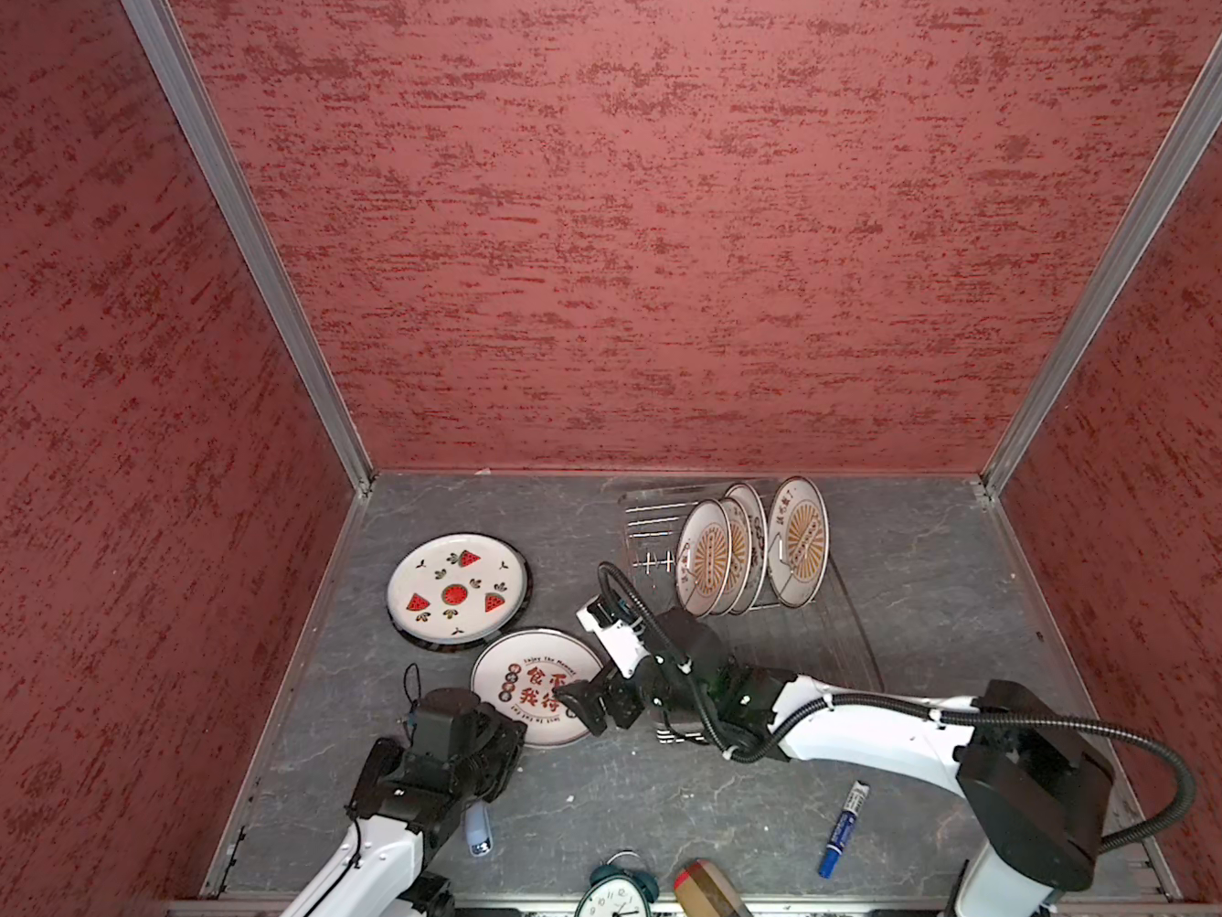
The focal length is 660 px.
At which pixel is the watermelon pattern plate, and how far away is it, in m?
(454, 588), 1.042 m
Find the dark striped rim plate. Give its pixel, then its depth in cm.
(454, 591), 103.9 cm
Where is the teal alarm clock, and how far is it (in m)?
(612, 912), 0.736 m
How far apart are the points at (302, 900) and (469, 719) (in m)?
0.220
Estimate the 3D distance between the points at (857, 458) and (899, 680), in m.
0.459
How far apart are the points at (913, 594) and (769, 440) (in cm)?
37.1
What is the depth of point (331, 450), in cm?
119.6
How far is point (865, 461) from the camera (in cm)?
126.5
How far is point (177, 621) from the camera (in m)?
0.786
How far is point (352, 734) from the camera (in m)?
0.919
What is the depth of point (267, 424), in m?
0.979
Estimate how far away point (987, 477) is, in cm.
127.8
